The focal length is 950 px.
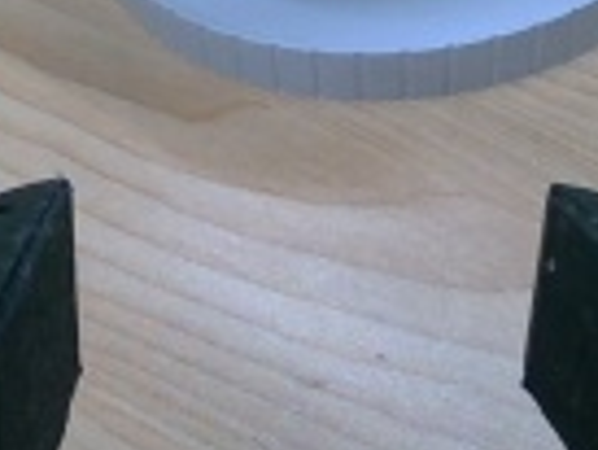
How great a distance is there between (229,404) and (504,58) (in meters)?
0.10

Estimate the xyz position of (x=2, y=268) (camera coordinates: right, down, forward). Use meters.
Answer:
(-0.026, 0.004, 0.082)

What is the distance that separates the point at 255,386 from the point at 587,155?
89mm

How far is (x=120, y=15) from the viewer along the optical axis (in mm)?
254

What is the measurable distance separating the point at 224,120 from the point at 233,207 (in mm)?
26

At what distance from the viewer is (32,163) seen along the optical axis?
0.23 metres

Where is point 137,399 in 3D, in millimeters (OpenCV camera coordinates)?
(-32, 35, 187)

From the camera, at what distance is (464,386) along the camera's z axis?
183mm

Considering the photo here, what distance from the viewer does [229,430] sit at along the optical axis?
0.597ft

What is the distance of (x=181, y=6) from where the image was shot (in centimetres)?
23.3

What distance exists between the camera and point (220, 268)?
0.668 feet

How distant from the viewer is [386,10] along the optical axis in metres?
0.23

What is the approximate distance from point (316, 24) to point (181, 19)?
0.03m

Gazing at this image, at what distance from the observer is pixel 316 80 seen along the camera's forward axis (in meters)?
0.23

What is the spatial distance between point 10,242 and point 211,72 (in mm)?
156

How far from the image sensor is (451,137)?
0.22m

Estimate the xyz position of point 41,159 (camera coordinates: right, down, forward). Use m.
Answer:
(-0.063, -0.016, 0.226)

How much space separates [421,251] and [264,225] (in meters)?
0.03
